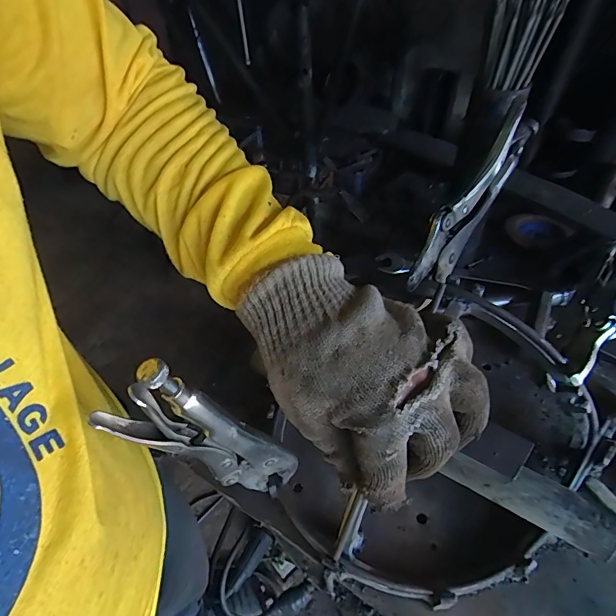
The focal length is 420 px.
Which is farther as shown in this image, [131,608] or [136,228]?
[136,228]

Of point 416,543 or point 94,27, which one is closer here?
point 94,27

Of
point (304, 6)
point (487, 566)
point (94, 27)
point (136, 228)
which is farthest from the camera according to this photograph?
point (136, 228)

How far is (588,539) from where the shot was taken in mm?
274

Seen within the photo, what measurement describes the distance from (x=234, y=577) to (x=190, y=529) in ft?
0.640

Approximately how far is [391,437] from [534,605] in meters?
0.187

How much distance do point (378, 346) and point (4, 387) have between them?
18.0 centimetres

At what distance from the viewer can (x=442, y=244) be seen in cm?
33.0

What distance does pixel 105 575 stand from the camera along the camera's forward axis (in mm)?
223

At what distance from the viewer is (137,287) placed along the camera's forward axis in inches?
55.57

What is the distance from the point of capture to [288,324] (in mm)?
228

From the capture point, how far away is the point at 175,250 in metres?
0.285

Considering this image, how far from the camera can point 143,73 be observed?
10.61 inches

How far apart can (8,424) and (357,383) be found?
0.166 meters

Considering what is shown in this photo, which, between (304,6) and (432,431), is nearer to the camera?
(432,431)

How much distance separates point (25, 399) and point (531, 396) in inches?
15.60

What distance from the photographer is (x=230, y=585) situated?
0.701 meters

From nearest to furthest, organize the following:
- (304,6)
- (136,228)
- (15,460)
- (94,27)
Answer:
1. (15,460)
2. (94,27)
3. (304,6)
4. (136,228)

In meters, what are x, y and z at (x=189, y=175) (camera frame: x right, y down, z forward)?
(-0.075, -0.084, 0.266)

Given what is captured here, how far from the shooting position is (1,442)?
0.193m

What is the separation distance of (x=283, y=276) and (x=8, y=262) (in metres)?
0.128

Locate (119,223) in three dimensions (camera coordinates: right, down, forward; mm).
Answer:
(-618, -276, 1387)

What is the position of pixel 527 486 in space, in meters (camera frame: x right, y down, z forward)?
(0.151, 0.122, 0.290)
